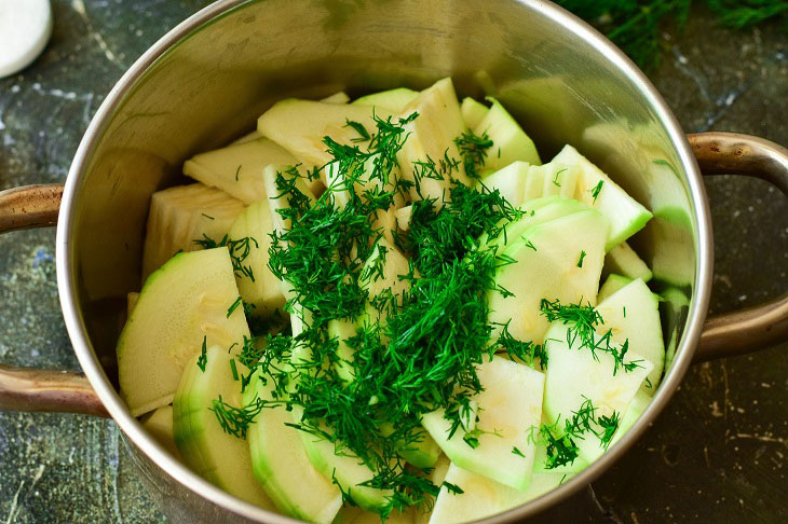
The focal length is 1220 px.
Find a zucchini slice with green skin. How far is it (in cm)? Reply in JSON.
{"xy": [177, 325], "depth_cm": 37.3}
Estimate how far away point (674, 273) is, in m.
0.383
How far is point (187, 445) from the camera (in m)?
0.354
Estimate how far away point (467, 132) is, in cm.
41.5
